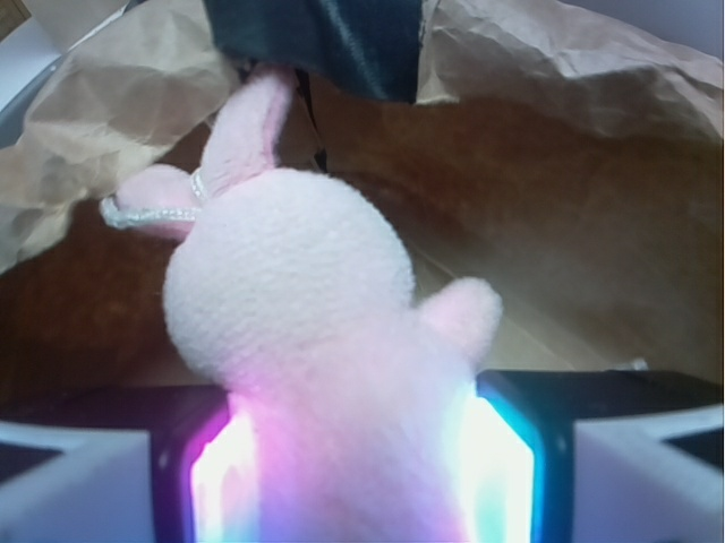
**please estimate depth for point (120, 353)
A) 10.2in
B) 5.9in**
B) 5.9in

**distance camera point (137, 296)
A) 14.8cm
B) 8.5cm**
A) 14.8cm

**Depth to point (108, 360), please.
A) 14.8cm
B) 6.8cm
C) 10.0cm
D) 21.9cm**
A) 14.8cm

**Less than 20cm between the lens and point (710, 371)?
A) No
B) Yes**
B) Yes

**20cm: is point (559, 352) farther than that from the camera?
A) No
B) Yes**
A) No

